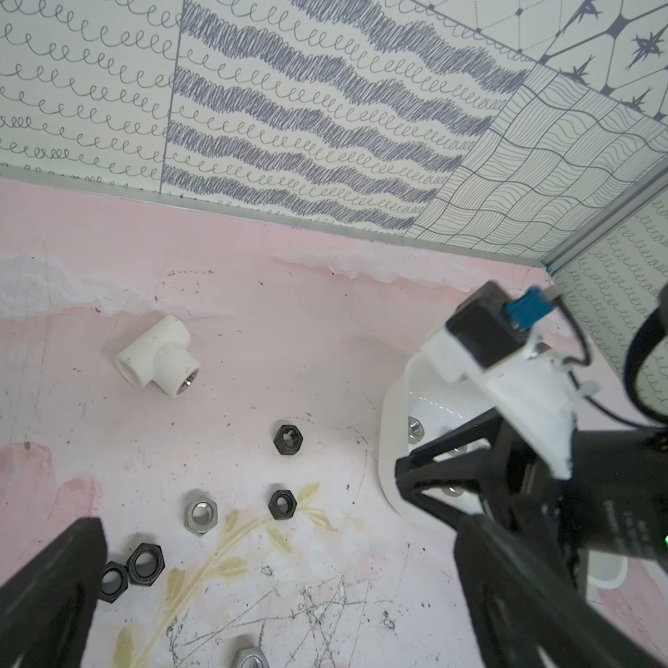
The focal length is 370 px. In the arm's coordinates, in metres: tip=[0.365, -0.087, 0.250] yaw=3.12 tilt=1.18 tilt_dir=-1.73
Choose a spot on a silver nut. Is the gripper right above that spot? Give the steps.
Silver nut: at (200, 513)
Going straight down, the gripper lands at: (179, 612)
Error right in the picture ≈ 0.006 m
Error up in the picture ≈ 0.059 m
Picture right, in the arm's axes = (cos(yaw), sin(yaw)) = (cos(3.12), sin(3.12)) = (-1.000, 0.022)
Picture up, in the arm's axes = (-sin(yaw), cos(yaw)) = (-0.022, -1.000)
Move = error right × picture right + error up × picture up = 0.006 × (-1.000, 0.022) + 0.059 × (-0.022, -1.000) = (-0.007, -0.059) m
New position = tip + move = (0.365, -0.087) + (-0.007, -0.059) = (0.358, -0.146) m
Distance to move = √((-0.007)² + (-0.059)²) = 0.059 m
Lined up (within 0.02 m)? 0.059 ≥ 0.02, so no
